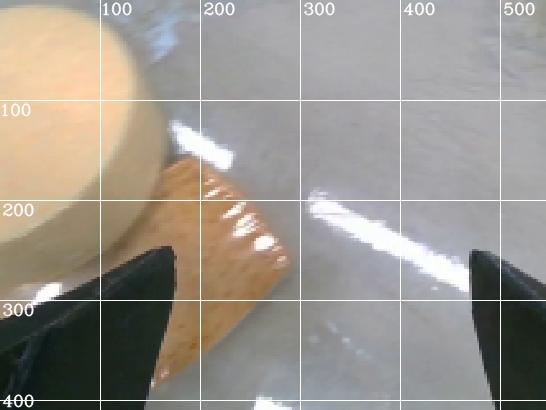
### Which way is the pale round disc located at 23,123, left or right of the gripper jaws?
left

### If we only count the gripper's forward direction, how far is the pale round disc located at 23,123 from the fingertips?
approx. 1.8 inches

